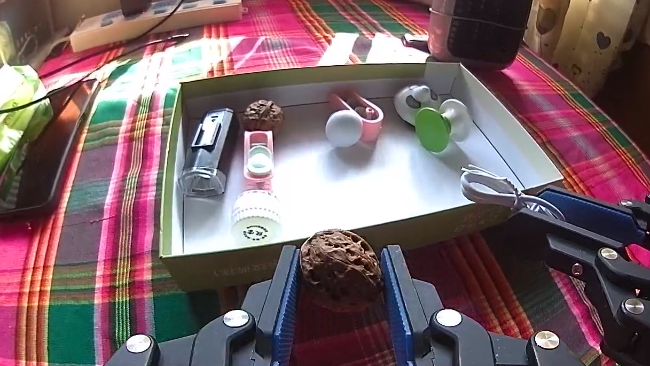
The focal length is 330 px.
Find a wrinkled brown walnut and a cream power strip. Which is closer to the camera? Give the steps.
Wrinkled brown walnut: at (342, 274), depth: about 10.1 cm
Cream power strip: at (217, 7), depth: about 36.2 cm
Depths: 10.1 < 36.2
Answer: wrinkled brown walnut
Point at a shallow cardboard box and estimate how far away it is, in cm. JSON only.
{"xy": [395, 192], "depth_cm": 20.8}
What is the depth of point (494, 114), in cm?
24.3
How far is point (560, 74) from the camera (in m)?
0.407
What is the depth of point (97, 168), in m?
0.196
